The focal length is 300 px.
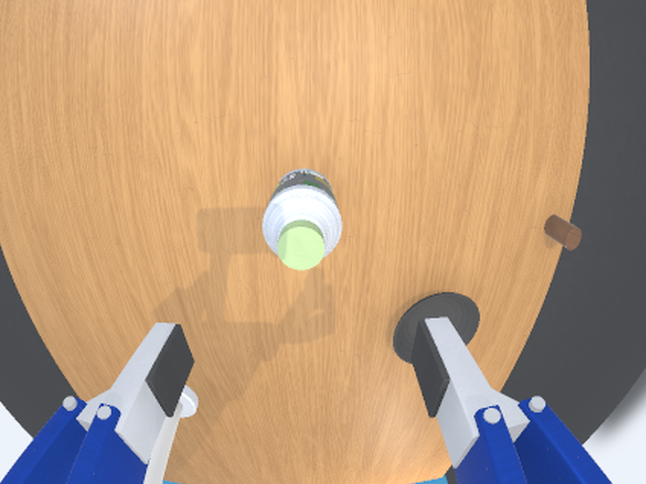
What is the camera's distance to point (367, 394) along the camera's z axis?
0.43m

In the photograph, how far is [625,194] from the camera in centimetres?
118.6

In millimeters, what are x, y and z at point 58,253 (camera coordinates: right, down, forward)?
(-371, 9, 309)

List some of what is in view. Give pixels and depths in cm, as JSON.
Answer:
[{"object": "bottle", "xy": [303, 213], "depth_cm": 20.0}, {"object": "cylinder", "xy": [562, 232], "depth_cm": 29.1}, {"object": "bowl", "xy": [436, 308], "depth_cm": 36.3}]

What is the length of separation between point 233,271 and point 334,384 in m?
0.23

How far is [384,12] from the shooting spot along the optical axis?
229mm

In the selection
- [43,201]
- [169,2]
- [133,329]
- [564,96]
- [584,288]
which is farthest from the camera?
[584,288]

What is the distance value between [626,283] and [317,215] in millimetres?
2721

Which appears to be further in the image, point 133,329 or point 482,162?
point 133,329

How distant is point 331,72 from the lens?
0.833ft

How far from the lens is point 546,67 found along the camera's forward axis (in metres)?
0.24

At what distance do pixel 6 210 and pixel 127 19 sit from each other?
0.33 metres

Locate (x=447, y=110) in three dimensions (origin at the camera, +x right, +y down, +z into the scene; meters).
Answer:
(0.126, -0.136, 0.270)

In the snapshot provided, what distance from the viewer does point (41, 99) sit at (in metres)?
0.23

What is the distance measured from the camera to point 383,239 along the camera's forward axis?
0.33 metres

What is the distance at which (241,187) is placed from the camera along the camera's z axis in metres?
0.29

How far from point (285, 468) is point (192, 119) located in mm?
690

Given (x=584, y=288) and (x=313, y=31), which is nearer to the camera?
(x=313, y=31)
